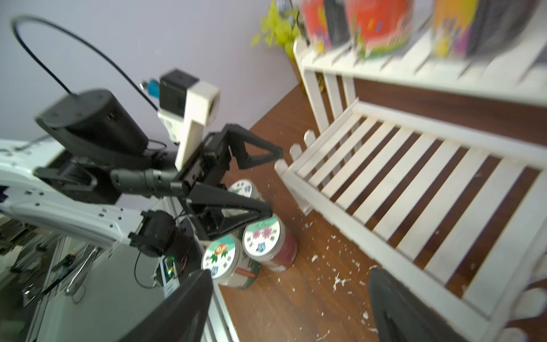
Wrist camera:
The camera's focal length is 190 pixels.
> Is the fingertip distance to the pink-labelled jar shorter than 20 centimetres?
no
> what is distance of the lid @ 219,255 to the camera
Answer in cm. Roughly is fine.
The lid @ 219,255 sits about 38 centimetres away.
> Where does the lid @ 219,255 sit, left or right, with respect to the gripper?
Hmm, left.
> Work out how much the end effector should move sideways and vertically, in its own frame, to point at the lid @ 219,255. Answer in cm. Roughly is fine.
It's 13 centimetres to the left and 22 centimetres down in the gripper's frame.
